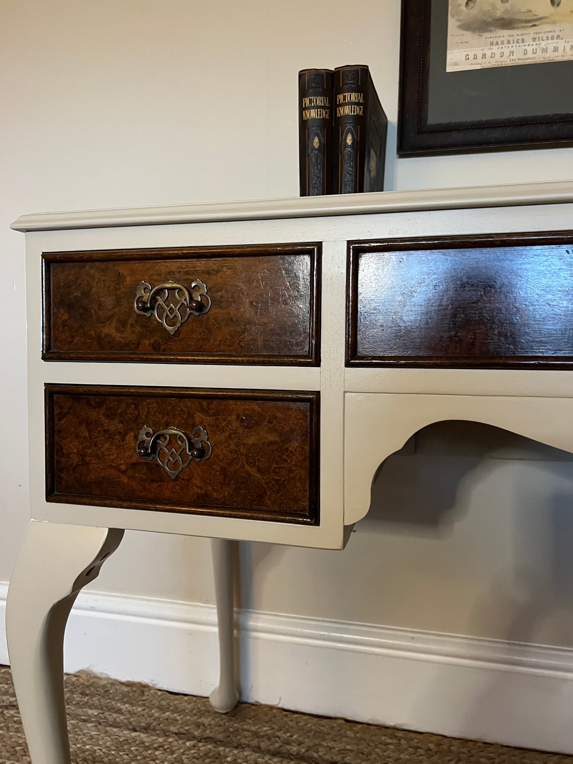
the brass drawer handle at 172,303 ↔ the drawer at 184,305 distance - 2cm.
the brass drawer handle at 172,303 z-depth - 109cm.
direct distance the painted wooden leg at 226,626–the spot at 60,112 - 110cm.
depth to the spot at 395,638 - 160cm.
